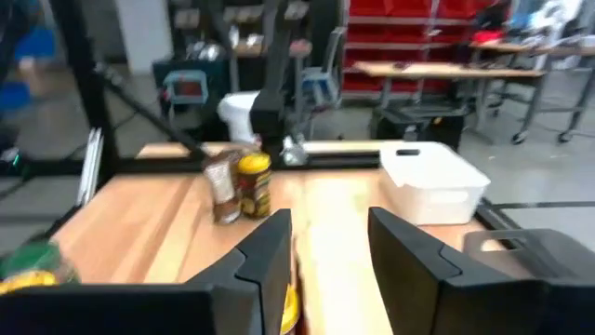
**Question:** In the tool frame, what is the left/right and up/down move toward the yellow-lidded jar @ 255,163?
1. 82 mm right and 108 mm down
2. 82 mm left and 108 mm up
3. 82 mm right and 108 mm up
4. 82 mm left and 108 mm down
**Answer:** 4

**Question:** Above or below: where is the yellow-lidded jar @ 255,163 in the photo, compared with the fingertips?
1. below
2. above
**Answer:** 2

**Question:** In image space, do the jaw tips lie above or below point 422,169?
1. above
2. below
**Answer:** 2

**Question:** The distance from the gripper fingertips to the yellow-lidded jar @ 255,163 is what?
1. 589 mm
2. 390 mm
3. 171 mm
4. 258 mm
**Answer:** 2

